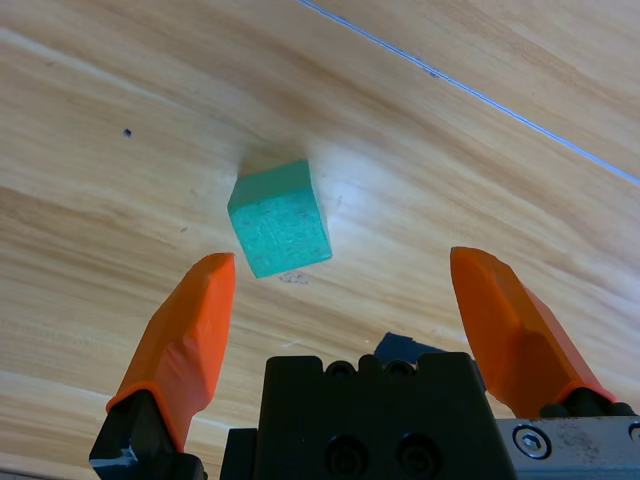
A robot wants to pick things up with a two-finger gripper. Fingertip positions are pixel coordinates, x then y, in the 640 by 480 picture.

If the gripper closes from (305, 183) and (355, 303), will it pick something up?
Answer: No

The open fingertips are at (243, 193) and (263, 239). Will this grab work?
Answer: No

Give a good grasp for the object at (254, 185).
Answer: [[227, 225], [340, 192]]

